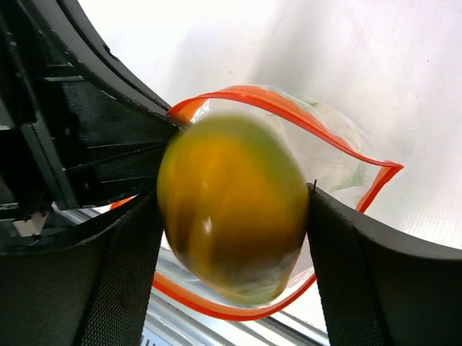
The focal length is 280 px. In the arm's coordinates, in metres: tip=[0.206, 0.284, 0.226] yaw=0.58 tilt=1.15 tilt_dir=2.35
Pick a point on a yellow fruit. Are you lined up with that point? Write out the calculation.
Yellow fruit: at (233, 192)
Going straight down, the gripper lands at: (232, 206)
Offset right in the picture: about 0.016 m
Offset up in the picture: about 0.002 m
Picture right, in the arm's axes = (cos(yaw), sin(yaw)) = (cos(0.58), sin(0.58)) = (0.836, 0.548)
Picture up, in the arm's axes = (-sin(yaw), cos(yaw)) = (-0.548, 0.836)
Move = offset right * picture right + offset up * picture up = 0.016 * (0.836, 0.548) + 0.002 * (-0.548, 0.836) = (0.012, 0.010) m
New position = tip + move = (0.206, 0.284) + (0.012, 0.010) = (0.218, 0.294) m
Distance to move = sqrt(0.012^2 + 0.010^2) = 0.016 m
Lined up (within 0.02 m)? 0.016 < 0.02, so yes
